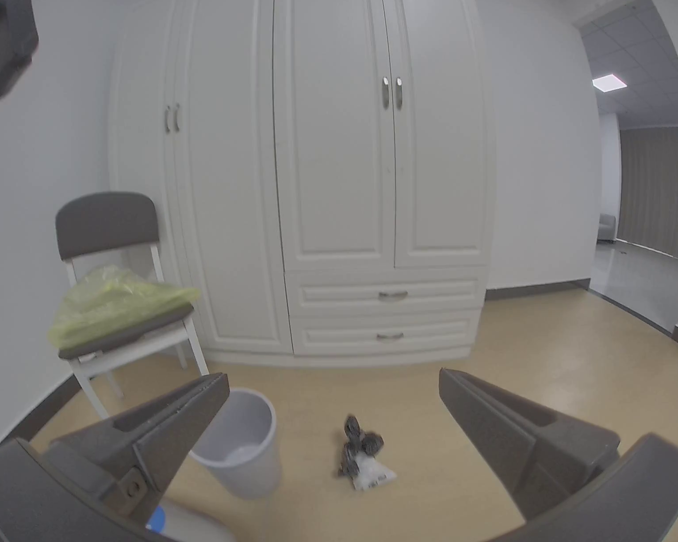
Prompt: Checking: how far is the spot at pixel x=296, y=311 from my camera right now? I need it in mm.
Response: 869 mm

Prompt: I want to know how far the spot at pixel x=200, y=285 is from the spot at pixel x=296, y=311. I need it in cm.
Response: 40.8 cm

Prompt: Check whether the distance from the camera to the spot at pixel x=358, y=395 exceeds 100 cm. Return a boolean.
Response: False

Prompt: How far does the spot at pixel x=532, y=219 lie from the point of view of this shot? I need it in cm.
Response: 130.8 cm

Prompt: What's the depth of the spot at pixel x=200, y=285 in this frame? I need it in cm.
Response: 83.3 cm

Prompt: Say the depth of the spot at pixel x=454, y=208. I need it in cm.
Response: 75.4 cm

